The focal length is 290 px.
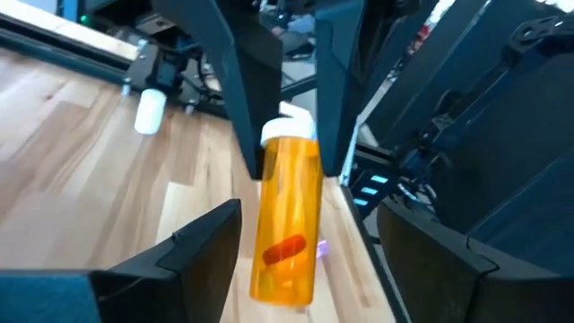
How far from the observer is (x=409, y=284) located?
85mm

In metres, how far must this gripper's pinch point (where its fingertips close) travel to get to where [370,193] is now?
0.69

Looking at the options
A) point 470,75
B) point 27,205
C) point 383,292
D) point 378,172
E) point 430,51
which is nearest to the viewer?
point 27,205

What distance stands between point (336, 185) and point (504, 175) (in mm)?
2133

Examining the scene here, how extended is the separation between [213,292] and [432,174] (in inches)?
115.06

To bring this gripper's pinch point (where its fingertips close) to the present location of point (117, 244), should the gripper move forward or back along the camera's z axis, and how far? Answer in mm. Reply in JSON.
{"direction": "forward", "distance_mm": 189}

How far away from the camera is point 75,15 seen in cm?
132.2

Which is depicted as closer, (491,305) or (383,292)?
(491,305)

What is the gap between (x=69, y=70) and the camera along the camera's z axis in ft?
1.56

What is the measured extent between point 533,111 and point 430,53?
112.4 cm

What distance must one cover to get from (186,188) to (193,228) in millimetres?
339

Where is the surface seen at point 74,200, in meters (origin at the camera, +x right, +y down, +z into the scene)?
(-0.233, 0.040, 0.313)

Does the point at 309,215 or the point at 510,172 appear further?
the point at 510,172

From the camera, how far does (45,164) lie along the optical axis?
0.33 metres

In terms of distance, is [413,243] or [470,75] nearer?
[413,243]

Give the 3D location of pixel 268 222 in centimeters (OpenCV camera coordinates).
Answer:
(-0.7, 1.9, 9.6)

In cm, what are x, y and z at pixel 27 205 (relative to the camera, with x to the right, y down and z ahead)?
(-26.1, 4.2, 28.7)

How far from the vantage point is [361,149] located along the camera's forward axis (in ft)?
2.36

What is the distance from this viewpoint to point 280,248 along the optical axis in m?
0.09

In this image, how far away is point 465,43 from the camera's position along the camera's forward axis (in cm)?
249.1

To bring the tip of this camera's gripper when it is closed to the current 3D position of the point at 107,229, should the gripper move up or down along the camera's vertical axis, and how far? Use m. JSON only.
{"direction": "down", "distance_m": 0.050}

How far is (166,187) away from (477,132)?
2.63 metres

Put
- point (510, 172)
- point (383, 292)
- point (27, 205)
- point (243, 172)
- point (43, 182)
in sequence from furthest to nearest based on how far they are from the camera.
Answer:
1. point (510, 172)
2. point (243, 172)
3. point (383, 292)
4. point (43, 182)
5. point (27, 205)

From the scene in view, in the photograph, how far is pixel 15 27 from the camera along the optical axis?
470mm

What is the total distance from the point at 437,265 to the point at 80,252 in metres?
0.32

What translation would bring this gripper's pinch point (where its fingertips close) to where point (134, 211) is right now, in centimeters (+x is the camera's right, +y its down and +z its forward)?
(-18.9, 3.6, 22.7)

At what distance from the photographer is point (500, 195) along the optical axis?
82.96 inches
